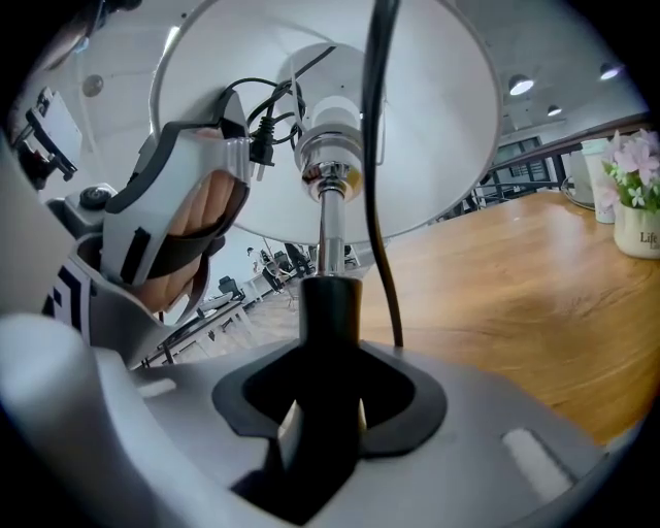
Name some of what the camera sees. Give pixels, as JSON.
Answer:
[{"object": "white bulb socket", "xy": [332, 124]}]

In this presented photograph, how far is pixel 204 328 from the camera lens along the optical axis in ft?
2.949

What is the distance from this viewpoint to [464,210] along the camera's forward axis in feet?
6.638
